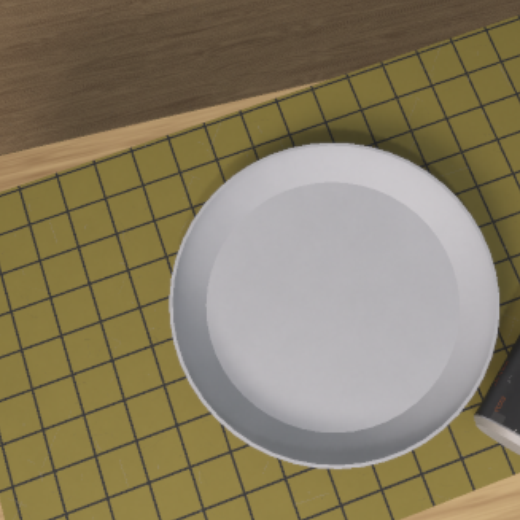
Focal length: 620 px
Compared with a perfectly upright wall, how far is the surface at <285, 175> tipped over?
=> Approx. 45°
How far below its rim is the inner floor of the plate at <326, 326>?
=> Approx. 0.021 meters
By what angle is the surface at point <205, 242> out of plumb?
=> Approx. 44°
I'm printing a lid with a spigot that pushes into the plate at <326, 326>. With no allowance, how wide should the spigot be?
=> Approx. 0.206 meters
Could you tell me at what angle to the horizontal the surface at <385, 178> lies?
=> Approx. 45°
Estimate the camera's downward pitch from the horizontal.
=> Approx. 76°
